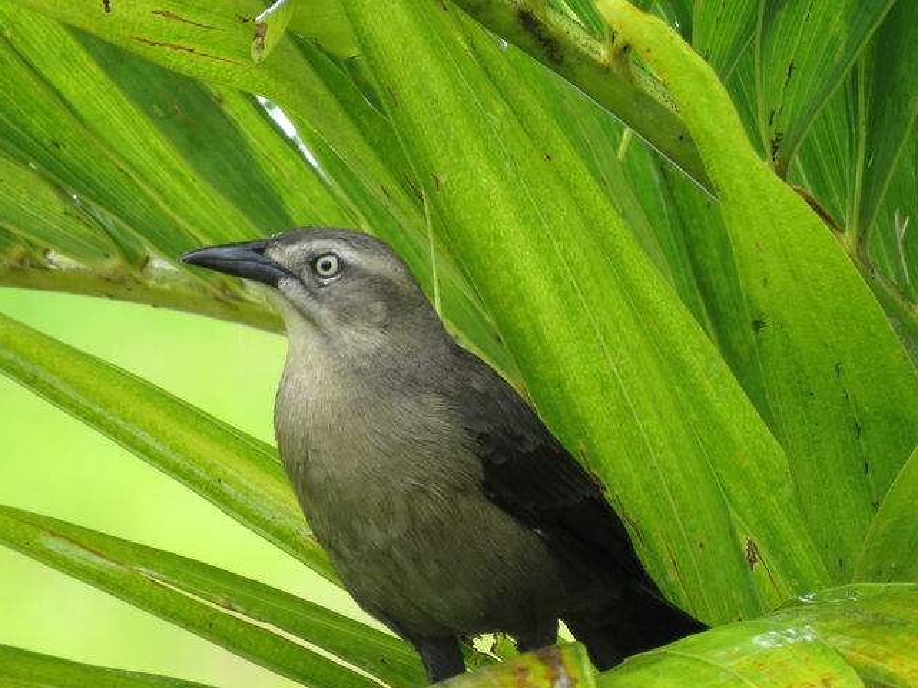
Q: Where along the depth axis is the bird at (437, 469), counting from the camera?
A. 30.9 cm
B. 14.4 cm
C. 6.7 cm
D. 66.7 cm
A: D
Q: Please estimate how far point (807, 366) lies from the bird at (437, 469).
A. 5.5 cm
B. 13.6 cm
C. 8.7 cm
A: B
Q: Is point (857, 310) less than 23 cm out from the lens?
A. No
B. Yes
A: A
